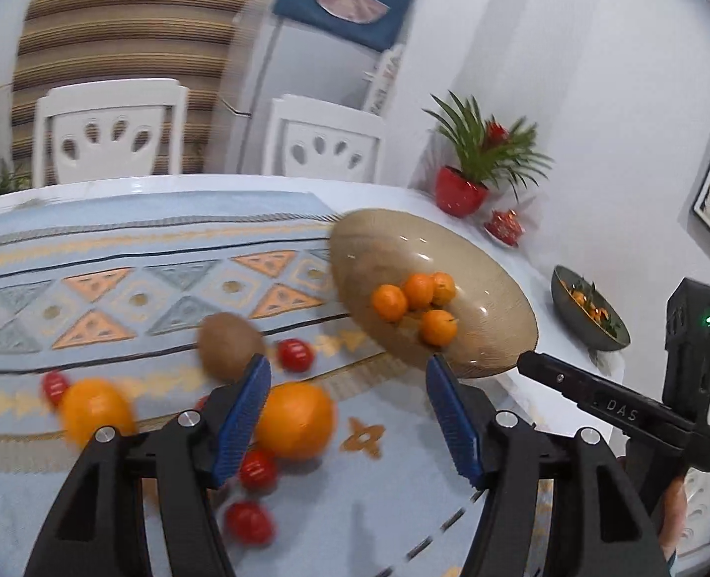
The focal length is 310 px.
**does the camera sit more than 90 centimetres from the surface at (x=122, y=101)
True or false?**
False.

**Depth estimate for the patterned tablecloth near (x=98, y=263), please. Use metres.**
Roughly 0.244 metres.

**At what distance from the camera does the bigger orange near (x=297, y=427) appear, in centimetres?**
Depth: 17.5 centimetres.

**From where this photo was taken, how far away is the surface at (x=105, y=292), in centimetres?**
Approximately 22.7 centimetres.

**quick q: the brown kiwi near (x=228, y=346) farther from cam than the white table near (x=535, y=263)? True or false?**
False.

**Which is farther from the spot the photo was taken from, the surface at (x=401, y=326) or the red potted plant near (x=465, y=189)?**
The red potted plant near (x=465, y=189) is the farther one.

